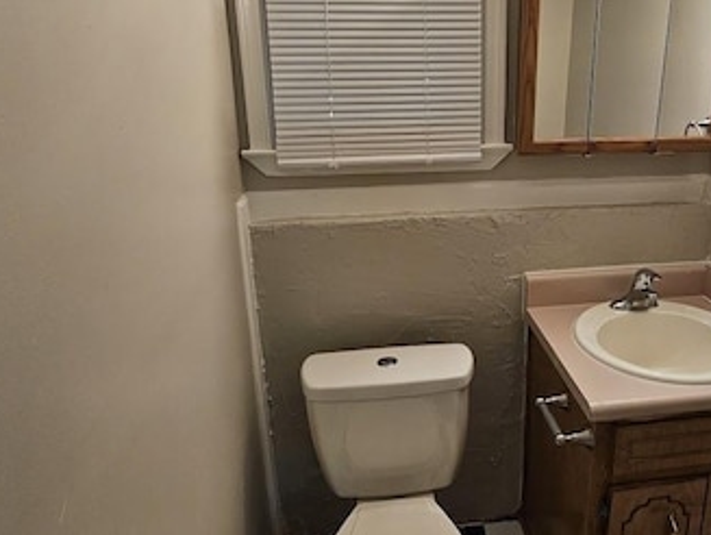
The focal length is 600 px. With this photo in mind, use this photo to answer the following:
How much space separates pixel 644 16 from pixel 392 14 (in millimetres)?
654

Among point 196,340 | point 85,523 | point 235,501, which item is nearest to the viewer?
point 85,523

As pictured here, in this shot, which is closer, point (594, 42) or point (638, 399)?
point (638, 399)

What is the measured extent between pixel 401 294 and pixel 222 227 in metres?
0.53

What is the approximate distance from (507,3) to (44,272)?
127cm

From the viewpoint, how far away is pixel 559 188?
1.61m

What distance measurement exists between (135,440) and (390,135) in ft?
3.19

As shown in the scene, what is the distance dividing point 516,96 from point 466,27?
22 centimetres

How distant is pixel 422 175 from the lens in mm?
1608

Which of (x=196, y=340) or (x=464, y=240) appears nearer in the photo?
(x=196, y=340)

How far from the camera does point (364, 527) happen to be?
4.85 feet

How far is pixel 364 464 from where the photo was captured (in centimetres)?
157

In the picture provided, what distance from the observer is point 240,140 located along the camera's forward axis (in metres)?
1.59

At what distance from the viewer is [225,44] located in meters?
1.46

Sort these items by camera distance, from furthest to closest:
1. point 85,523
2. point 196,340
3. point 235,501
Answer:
point 235,501
point 196,340
point 85,523

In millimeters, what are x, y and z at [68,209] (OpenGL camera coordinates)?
(-299, 65, -706)

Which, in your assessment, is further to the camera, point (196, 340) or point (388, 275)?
point (388, 275)

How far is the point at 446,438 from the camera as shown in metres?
1.55

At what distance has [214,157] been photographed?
135 cm

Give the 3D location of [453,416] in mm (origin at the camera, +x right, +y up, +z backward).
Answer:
(263, -380, -1536)

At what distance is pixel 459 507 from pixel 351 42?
145cm

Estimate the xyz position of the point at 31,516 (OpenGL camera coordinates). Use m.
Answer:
(-0.29, -0.23, -0.63)

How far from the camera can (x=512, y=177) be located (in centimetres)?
161
